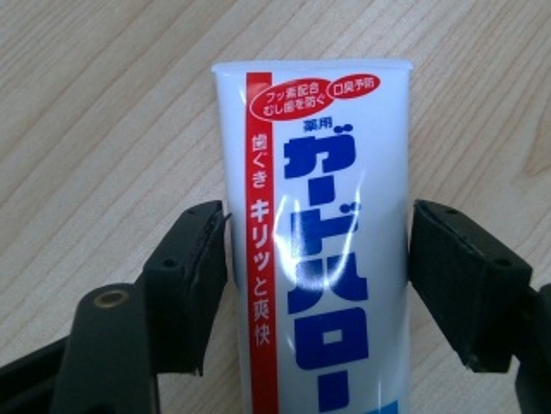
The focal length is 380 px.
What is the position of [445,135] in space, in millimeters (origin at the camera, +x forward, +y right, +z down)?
(120, 55, -23)

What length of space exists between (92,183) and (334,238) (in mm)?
82

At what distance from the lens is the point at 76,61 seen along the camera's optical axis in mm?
126

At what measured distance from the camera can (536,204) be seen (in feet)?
0.386

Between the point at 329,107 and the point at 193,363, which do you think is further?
the point at 329,107

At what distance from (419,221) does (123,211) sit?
0.090 m

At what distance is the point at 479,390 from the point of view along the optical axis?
114 mm

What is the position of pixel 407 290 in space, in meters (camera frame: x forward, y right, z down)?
(0.088, 0.031, 0.020)

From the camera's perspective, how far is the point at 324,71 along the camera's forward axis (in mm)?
109

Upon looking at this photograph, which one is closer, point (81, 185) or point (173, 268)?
point (173, 268)

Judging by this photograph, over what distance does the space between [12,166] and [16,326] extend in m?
0.052

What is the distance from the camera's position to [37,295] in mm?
121

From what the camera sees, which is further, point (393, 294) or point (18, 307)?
point (18, 307)

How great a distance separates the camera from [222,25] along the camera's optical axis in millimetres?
125

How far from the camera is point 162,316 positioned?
6.9 centimetres

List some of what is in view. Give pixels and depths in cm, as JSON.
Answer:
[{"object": "tube", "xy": [328, 240], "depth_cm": 9.4}]

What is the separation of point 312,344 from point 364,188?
0.136ft

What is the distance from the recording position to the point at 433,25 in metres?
0.122
